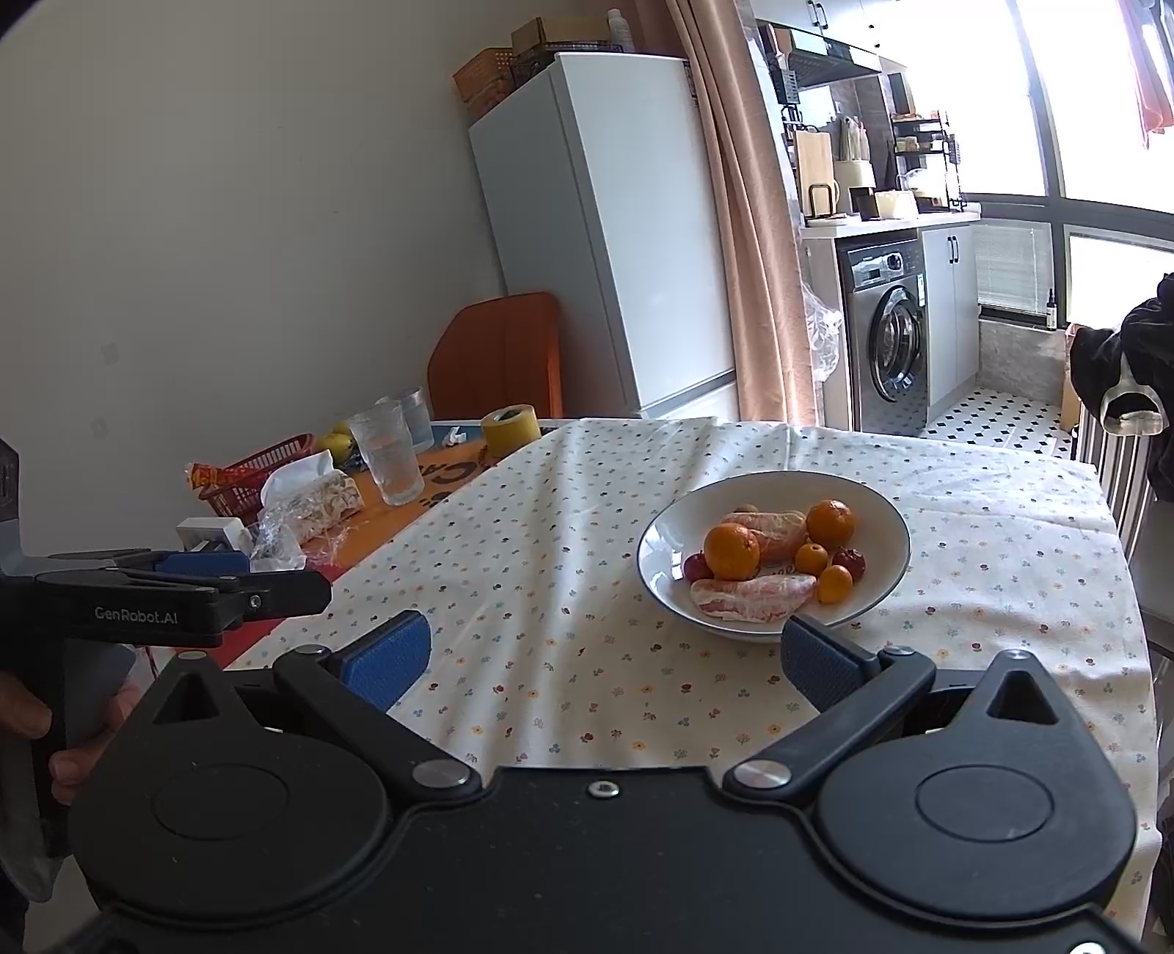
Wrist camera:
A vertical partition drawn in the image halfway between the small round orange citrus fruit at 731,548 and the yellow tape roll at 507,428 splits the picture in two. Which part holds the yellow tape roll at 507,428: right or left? left
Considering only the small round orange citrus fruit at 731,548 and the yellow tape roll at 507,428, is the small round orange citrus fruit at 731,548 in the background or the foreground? the foreground
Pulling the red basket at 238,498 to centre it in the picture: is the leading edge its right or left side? right
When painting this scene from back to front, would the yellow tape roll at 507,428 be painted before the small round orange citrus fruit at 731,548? yes
